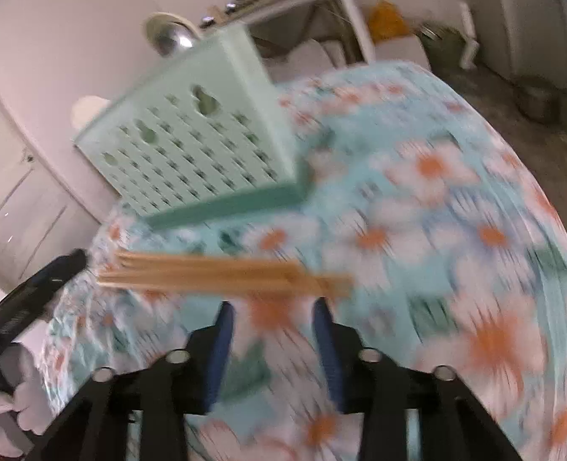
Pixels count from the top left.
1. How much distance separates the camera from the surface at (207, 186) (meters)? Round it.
Depth: 0.20 m.
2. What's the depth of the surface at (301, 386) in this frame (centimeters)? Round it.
That's 11 cm.
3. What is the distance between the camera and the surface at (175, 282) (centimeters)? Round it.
19 cm, roughly.
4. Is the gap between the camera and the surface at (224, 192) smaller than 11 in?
Yes
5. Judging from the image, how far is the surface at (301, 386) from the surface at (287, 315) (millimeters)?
Approximately 41 mm.
